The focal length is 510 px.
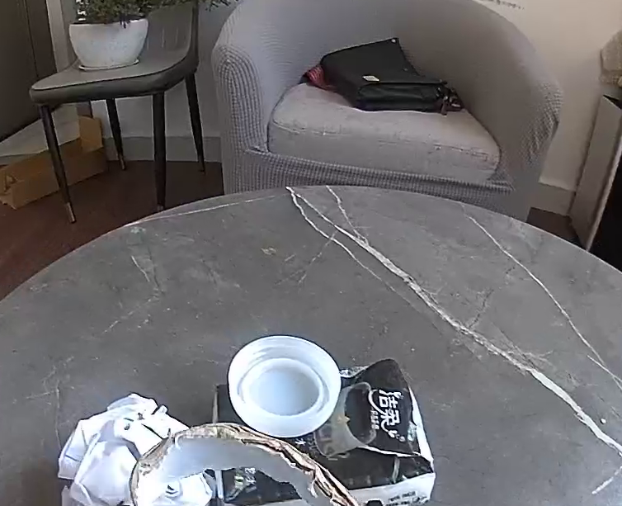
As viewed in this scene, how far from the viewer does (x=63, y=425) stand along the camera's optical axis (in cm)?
18.4

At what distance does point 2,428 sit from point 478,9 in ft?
4.562

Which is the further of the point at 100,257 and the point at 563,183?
the point at 563,183

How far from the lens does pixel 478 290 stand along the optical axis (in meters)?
0.284

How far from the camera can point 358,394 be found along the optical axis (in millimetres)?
179

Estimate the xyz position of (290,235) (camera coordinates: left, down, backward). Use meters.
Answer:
(0.012, -0.011, -0.319)

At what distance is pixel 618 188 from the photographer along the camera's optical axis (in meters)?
1.292

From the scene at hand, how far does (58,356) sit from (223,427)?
14.2 centimetres

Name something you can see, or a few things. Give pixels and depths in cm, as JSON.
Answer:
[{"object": "table", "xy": [497, 484], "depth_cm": 17.4}, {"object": "grey armchair", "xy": [380, 144], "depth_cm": 100.7}, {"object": "white lid", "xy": [285, 386], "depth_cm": 18.0}, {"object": "potted plant", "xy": [117, 30], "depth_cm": 120.2}, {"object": "black packet", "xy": [374, 435], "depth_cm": 16.3}]

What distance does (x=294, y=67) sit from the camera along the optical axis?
126.6 centimetres

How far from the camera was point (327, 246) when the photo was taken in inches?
12.24

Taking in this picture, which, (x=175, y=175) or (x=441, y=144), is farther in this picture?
(x=175, y=175)

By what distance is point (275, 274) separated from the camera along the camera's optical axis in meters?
0.282

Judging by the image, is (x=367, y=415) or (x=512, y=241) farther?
(x=512, y=241)

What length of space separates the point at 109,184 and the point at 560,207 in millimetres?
1535

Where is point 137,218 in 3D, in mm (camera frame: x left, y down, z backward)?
(497, -115, -1419)

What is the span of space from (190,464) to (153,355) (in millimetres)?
117

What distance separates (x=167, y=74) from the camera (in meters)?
1.204
